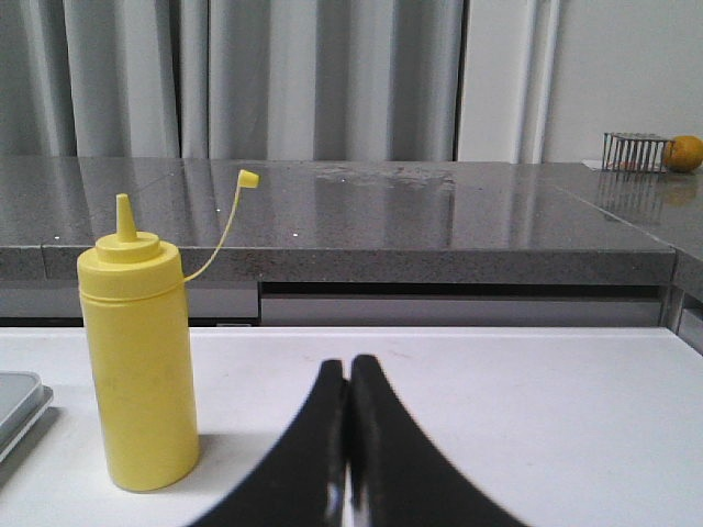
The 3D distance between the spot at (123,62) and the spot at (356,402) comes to 1216 mm.
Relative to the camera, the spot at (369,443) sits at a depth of 80 mm.
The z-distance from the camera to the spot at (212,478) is 383 mm.
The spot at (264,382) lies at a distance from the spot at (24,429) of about 190 mm.
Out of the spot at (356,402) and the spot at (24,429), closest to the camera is the spot at (356,402).
